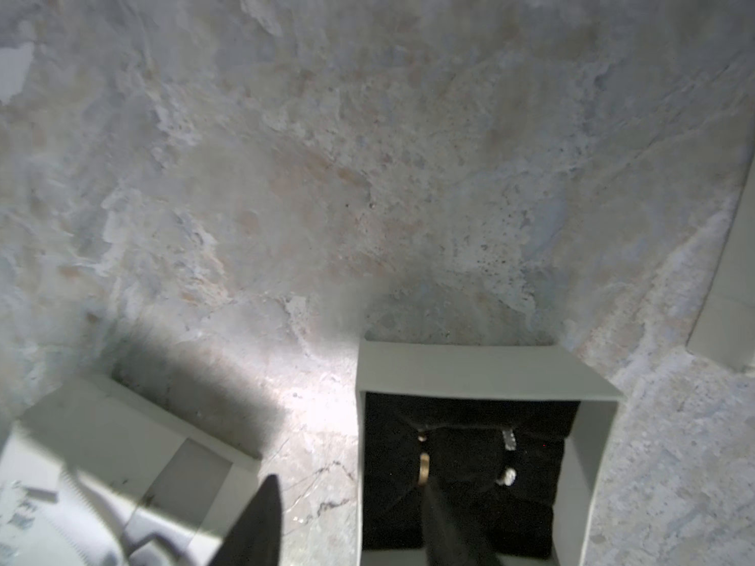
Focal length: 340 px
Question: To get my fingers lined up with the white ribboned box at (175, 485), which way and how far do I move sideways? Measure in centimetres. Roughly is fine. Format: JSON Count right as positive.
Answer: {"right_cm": -6}

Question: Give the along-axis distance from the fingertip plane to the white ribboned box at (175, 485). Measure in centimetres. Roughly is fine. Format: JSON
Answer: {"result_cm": 1}

